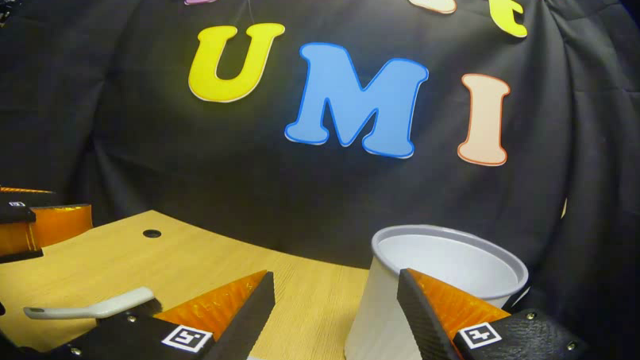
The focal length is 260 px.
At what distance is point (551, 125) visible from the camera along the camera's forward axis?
51.5 centimetres

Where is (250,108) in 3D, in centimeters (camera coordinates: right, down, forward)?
(-19.4, -21.8, 65.4)

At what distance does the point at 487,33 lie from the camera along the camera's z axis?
1.654 feet

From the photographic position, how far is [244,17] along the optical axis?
613mm

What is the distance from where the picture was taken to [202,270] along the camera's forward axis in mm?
492

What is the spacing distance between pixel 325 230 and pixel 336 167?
0.653ft

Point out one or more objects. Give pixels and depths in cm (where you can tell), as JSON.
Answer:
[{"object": "garbage bin", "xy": [387, 327], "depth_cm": 23.8}, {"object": "desktop", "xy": [303, 321], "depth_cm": 41.1}, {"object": "broom", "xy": [98, 311]}]

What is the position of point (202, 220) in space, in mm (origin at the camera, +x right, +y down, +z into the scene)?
(-362, 143, 717)

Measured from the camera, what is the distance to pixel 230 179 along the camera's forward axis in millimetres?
692

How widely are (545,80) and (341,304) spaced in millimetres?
911

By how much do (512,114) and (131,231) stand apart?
1.11 meters

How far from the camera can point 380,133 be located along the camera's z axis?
61.8 cm

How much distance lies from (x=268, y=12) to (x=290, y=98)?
13.27 inches

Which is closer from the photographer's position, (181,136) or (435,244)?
(435,244)

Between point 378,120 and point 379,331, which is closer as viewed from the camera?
point 379,331

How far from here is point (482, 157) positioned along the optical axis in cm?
58.0

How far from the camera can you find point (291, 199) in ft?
2.23

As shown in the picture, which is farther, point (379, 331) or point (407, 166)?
point (407, 166)
